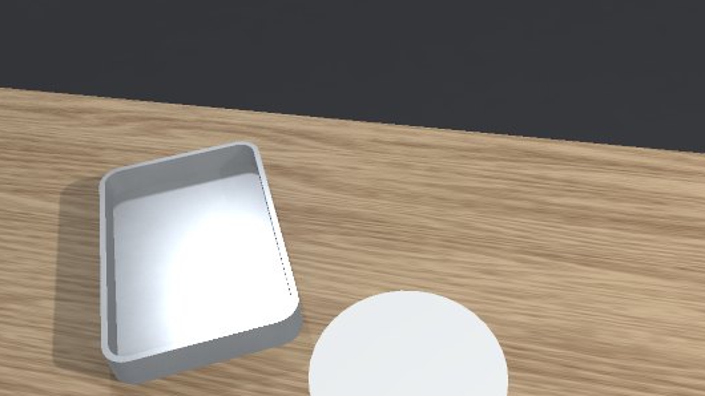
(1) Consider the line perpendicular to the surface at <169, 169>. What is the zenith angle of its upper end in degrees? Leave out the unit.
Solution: 90
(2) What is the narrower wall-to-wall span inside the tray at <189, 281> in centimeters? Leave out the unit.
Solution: 7.3
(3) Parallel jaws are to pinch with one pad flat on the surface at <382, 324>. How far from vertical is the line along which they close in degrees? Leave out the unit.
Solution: 0
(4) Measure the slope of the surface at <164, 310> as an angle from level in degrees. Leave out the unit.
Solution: 0
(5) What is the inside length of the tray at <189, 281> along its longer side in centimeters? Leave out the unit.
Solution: 11.0
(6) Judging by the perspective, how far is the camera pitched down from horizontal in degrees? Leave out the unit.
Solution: 45
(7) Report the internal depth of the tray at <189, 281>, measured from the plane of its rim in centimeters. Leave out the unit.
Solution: 1.3
